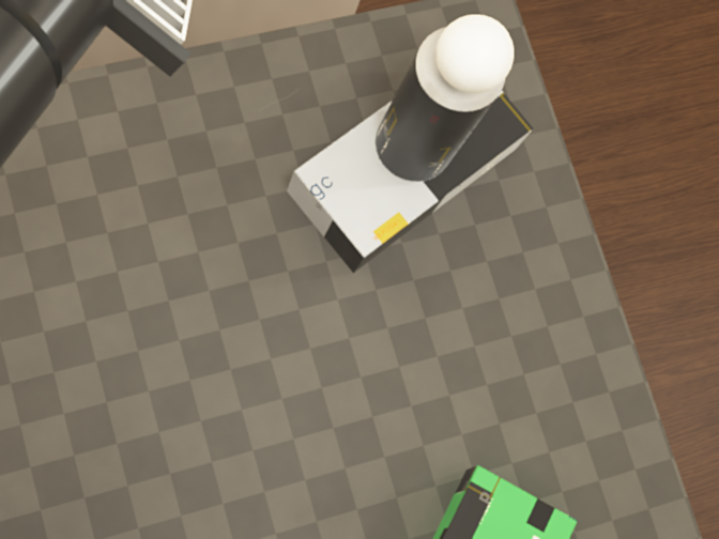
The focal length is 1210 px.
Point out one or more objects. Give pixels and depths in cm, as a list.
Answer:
- ball (474, 54): 64.8 cm
- can (428, 119): 71.0 cm

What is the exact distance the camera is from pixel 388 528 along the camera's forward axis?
0.794 meters

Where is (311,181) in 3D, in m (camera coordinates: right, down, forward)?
(-0.032, -0.059, 0.799)

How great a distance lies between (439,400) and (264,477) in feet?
0.426

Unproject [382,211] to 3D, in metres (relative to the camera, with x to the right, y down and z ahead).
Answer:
(0.015, -0.039, 0.803)

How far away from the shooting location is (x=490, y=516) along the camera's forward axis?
0.776 meters

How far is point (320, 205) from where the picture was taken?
2.624ft

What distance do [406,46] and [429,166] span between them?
14.4 cm

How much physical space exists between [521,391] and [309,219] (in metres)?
0.189

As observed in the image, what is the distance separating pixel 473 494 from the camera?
0.778 m

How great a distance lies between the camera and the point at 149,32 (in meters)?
0.470

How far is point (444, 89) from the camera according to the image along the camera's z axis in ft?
2.246

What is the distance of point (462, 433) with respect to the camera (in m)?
0.819

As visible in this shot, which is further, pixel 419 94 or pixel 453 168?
pixel 453 168

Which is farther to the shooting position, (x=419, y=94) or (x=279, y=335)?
(x=279, y=335)

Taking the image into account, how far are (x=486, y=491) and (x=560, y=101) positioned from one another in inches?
47.99

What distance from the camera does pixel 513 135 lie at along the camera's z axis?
0.833 m
